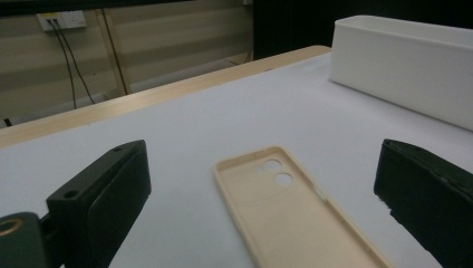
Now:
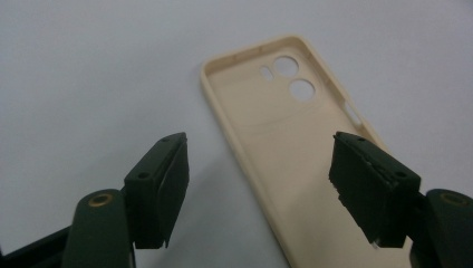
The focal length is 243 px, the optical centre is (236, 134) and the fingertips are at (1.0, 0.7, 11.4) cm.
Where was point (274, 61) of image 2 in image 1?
[265, 163]
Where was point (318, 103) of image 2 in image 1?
[295, 187]
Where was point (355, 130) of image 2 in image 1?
[323, 203]
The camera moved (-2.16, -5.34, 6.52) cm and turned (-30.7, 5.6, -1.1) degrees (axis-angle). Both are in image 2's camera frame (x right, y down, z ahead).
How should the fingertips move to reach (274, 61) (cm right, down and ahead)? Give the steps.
In image 1: (265, 163)
Lens distortion: small
Corrected for the turn = (265, 163) rotated by (30.7, -5.6, 1.1) degrees = (243, 27)
Shift in y = 27 - 61 = -34 px
Pixels from centre = 27 - 134 = -107 px
Depth = (focal length × move down - pixels from centre × move ahead) / shift = (243 × (-5.34) - (-107) × 6.52) / (-34) = (-1297.62 - (-697.64)) / (-34) = -599.98 / (-34) = 17.6 cm
Right of the camera = (x - centre x) × depth / focal length = (274 - 236) × 17.6 / 243 = 2.8 cm
Down from the camera = (y - centre y) × depth / focal length = (61 - 134) × 17.6 / 243 = -5.3 cm
From the fingertips = (right, down, depth) - fingertips = (2.8, -5.3, 17.6) - (1.0, 0.7, 11.4) = (1.8, -6.0, 6.2) cm
Between the fingers? no
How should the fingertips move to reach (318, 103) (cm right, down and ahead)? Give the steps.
In image 1: (295, 187)
Lens distortion: small
Corrected for the turn = (295, 187) rotated by (30.7, -5.6, 1.1) degrees = (271, 54)
Shift in y = 54 - 103 = -49 px
Pixels from centre = 54 - 134 = -80 px
Depth = (focal length × move down - pixels from centre × move ahead) / shift = (243 × (-5.34) - (-80) × 6.52) / (-49) = (-1297.62 - (-521.6)) / (-49) = -776.02 / (-49) = 15.8 cm
Right of the camera = (x - centre x) × depth / focal length = (318 - 236) × 15.8 / 243 = 5.3 cm
Down from the camera = (y - centre y) × depth / focal length = (103 - 134) × 15.8 / 243 = -2.0 cm
From the fingertips = (right, down, depth) - fingertips = (5.3, -2.0, 15.8) - (1.0, 0.7, 11.4) = (4.3, -2.7, 4.4) cm
Between the fingers? no
